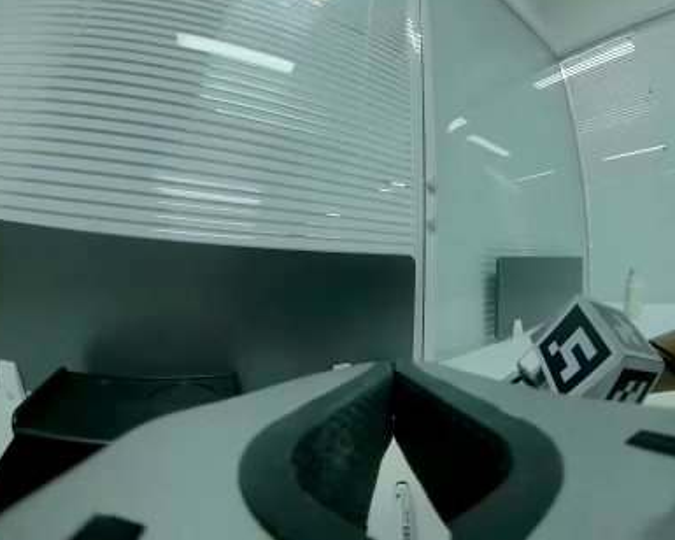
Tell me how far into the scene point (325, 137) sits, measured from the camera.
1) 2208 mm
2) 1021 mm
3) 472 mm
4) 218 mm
3) 472 mm
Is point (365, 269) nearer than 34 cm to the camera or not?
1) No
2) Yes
1) No
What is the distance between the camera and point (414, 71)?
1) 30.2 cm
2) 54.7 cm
2) 54.7 cm
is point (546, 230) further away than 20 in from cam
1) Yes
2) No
1) Yes
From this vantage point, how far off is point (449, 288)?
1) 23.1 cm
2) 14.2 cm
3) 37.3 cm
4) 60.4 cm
4) 60.4 cm
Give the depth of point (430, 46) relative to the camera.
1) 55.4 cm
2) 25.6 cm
1) 55.4 cm
